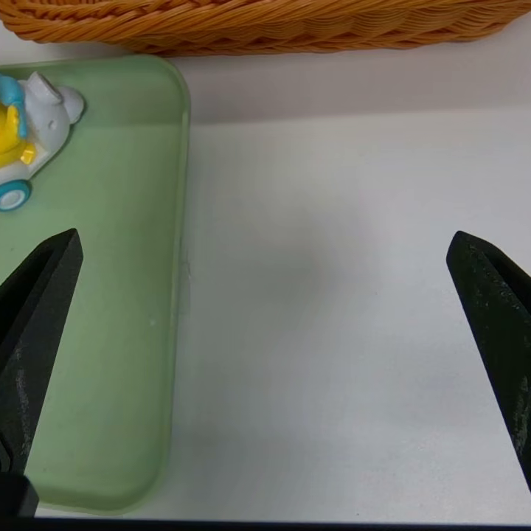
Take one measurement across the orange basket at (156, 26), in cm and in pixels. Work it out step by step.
Physical size ~ 24.5 cm
Edges: (7, 28), (502, 28)
Apparent size = 502 - 7 = 495 px
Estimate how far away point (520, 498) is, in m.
0.226
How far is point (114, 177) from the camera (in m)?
0.297
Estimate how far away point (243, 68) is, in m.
0.295
